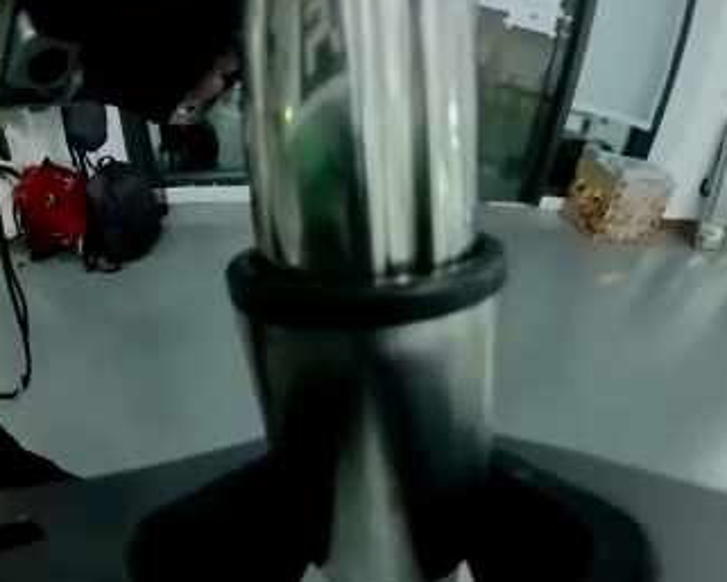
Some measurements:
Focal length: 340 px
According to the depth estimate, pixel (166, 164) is 1.90 m from the camera.
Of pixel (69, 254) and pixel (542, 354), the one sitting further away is pixel (69, 254).
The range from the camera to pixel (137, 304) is 1.24 m.
